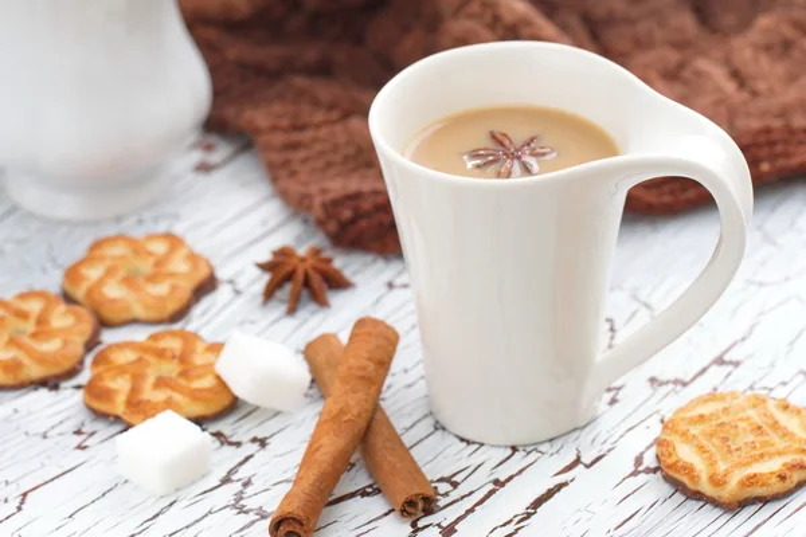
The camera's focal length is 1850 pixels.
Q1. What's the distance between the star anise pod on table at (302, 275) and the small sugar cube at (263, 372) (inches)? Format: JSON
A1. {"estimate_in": 2.6}

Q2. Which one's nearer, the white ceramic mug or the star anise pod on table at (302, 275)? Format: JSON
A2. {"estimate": "white ceramic mug"}

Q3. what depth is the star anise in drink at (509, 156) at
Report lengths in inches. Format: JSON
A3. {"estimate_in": 20.9}

